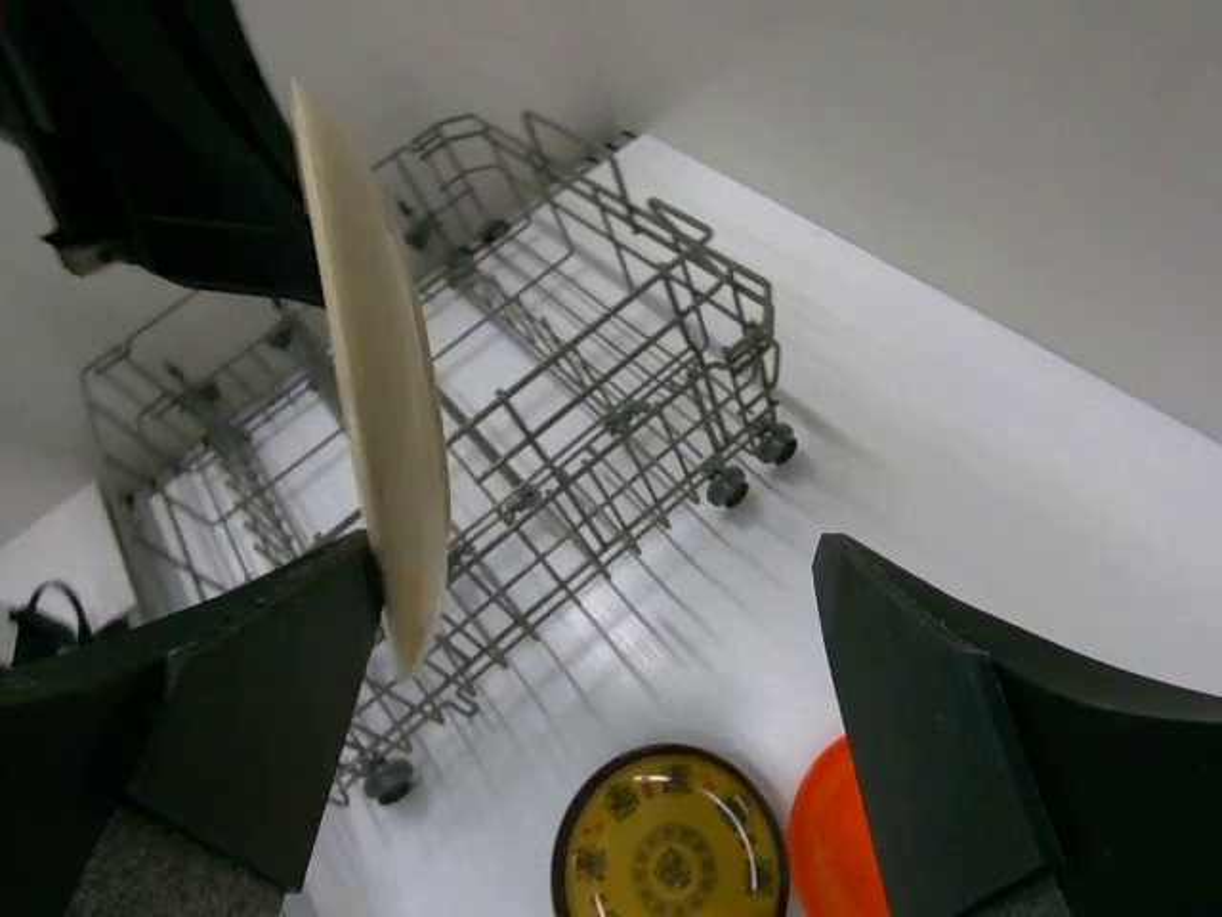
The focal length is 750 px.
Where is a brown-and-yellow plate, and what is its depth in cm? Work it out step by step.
Pixel: (669, 835)
Edges: (560, 831), (779, 831)
Size in pixels = 779 - 560 = 219 px
Real size ≈ 14.3 cm
Depth = focal length × real size / size in pixels = 750 × 14.3 / 219 = 49.0 cm
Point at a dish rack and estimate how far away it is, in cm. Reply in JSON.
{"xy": [545, 272], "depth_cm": 80.1}
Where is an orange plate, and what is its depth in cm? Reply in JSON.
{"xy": [833, 864], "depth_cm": 44.8}
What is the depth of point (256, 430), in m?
0.794
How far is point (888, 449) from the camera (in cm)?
59.5
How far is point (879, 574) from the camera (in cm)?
11.4
